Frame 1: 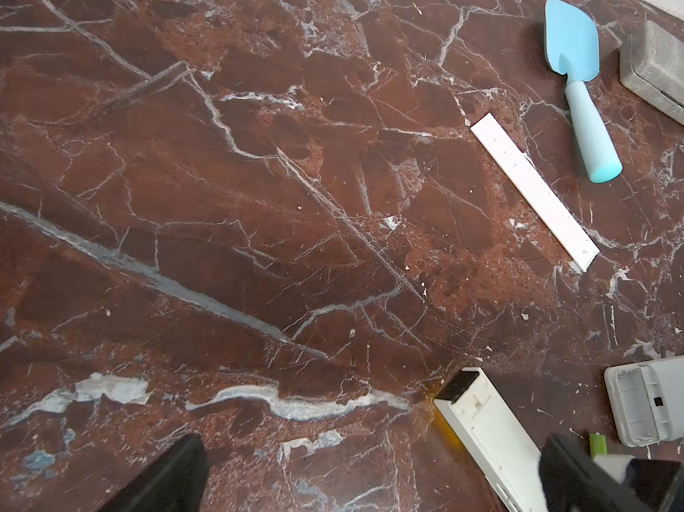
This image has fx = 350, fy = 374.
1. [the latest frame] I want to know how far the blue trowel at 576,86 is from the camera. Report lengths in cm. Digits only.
34.3
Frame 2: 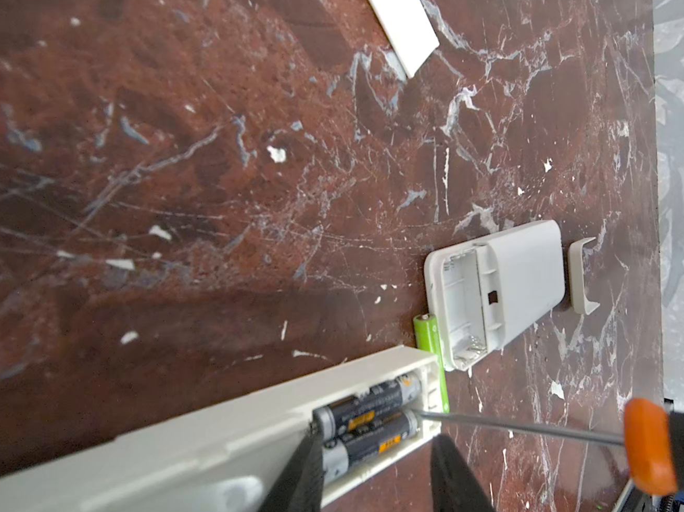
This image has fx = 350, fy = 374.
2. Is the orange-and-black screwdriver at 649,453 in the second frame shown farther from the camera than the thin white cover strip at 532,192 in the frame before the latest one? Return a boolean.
false
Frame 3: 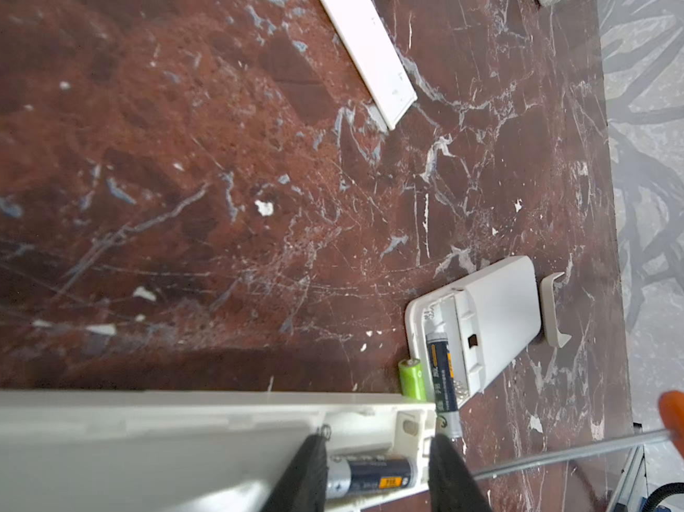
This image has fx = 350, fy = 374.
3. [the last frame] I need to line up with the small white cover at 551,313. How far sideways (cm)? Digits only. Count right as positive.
14.7
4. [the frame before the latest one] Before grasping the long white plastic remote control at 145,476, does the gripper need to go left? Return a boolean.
true
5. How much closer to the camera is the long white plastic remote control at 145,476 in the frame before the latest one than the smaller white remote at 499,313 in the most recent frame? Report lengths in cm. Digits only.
12.1
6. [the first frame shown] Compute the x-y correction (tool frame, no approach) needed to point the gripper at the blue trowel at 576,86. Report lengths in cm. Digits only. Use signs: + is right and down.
20.3, -7.3
